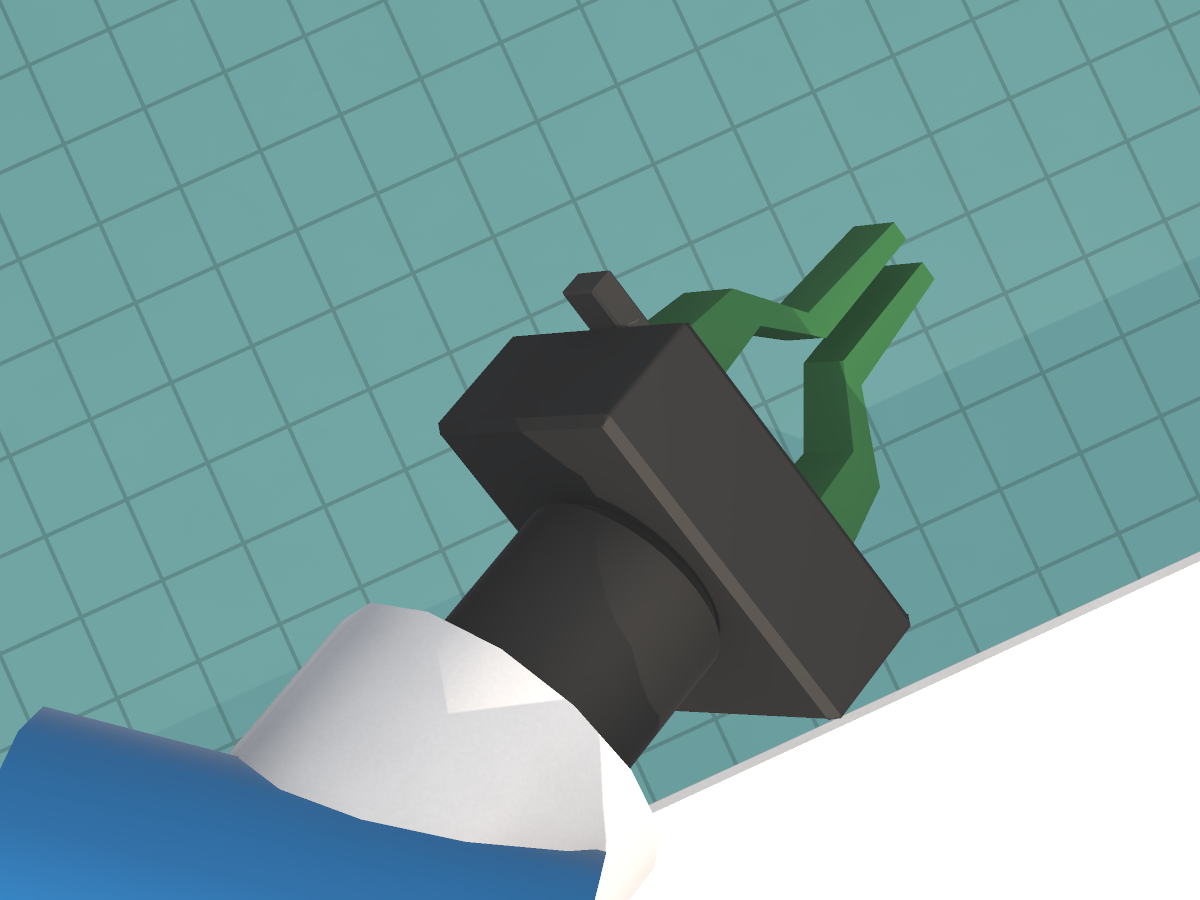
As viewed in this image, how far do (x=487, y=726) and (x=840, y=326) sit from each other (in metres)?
0.13

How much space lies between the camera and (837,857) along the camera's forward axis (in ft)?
2.83

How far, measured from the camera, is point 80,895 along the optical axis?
1.974ft

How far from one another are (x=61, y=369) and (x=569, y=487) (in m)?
0.91

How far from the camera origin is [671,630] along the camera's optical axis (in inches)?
26.31

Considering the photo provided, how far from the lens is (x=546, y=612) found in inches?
26.03

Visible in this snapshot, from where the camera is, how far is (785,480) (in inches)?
26.68

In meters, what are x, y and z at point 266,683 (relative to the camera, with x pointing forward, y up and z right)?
(1.552, -0.096, -0.137)

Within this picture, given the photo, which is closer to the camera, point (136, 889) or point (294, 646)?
point (136, 889)

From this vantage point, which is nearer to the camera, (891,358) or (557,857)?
(557,857)

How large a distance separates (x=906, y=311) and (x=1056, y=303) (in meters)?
0.85

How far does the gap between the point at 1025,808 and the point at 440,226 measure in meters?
0.74

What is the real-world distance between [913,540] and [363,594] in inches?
8.93

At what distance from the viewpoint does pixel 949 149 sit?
1.57m

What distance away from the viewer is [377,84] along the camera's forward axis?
1.57 m

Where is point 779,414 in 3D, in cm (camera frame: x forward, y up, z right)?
(156.2, 1.5, 7.4)

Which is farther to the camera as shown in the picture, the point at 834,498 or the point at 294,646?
the point at 294,646

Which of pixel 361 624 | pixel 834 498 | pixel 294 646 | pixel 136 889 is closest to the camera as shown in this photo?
pixel 136 889

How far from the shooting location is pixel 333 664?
65.0 centimetres

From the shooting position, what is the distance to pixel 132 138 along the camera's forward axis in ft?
5.16

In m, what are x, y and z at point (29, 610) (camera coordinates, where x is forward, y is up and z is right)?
(1.555, -0.066, -0.234)

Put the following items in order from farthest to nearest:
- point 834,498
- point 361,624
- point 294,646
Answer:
point 294,646 → point 834,498 → point 361,624

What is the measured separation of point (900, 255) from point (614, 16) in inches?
6.11
